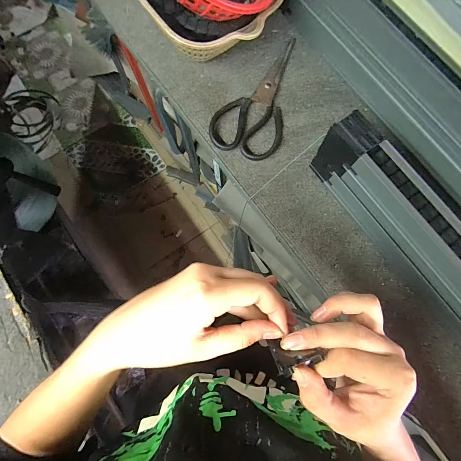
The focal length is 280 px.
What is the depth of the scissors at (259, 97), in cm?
42.1
